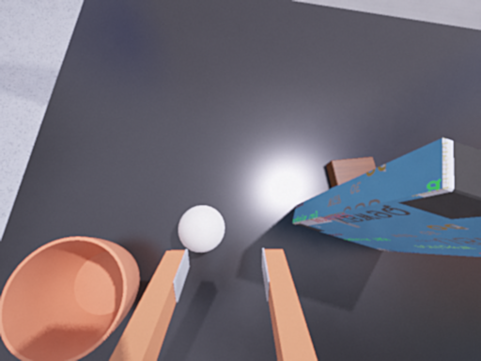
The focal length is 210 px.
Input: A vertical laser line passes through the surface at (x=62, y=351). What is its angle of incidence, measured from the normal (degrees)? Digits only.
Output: 86
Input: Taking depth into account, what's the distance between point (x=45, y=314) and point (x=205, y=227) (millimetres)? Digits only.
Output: 137
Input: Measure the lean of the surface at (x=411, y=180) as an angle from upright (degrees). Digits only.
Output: 0
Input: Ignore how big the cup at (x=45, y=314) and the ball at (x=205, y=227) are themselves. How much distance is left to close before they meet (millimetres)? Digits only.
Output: 41
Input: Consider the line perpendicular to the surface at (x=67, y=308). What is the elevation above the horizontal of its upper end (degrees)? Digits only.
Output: 18
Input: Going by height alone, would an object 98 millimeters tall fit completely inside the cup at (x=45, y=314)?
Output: no
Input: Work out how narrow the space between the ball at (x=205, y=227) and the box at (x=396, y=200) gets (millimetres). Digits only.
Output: 76
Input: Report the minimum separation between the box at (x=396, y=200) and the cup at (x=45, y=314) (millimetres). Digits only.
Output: 153
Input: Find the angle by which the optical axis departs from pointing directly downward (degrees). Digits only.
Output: 17
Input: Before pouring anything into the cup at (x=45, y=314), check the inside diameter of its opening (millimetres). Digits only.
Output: 74
